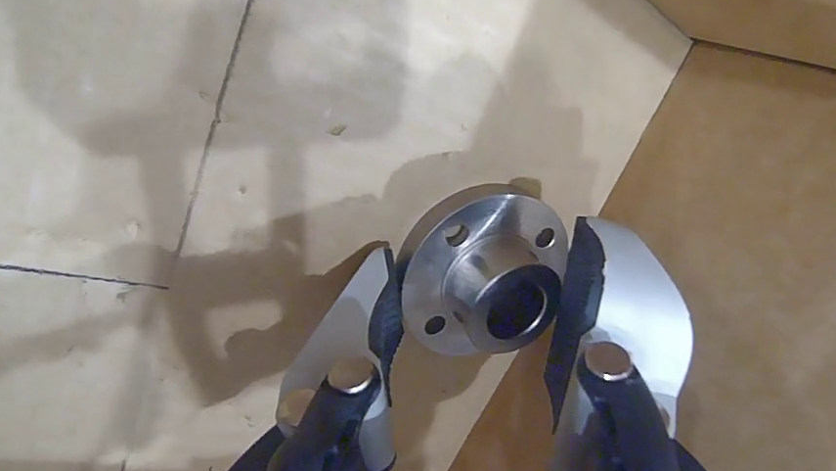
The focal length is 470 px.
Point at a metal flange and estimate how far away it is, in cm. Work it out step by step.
Pixel: (460, 251)
Edge pixels: (485, 186), (485, 353)
Apparent size = 353 - 186 = 167 px
Physical size ~ 4.4 cm
Depth = focal length * physical size / apparent size = 470 * 4.4 / 167 = 12.4 cm
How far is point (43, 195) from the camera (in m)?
0.09
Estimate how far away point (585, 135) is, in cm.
13.7
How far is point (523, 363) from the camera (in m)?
0.17
